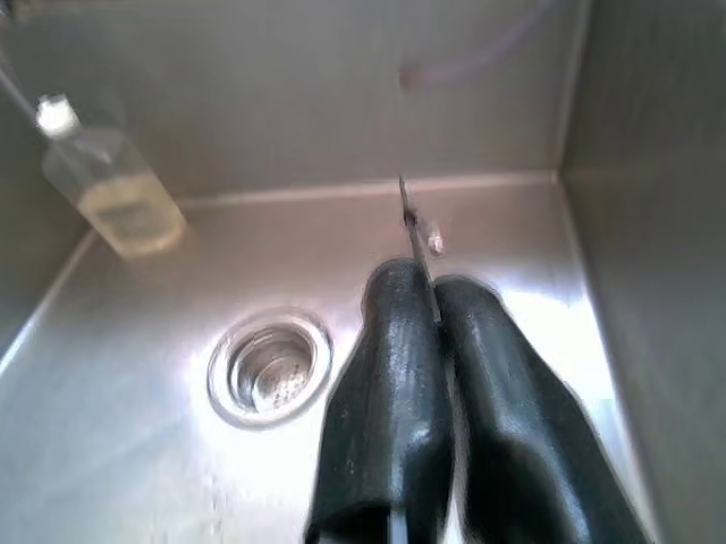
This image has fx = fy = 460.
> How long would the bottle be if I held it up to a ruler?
about 0.166 m
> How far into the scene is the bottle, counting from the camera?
about 0.420 m
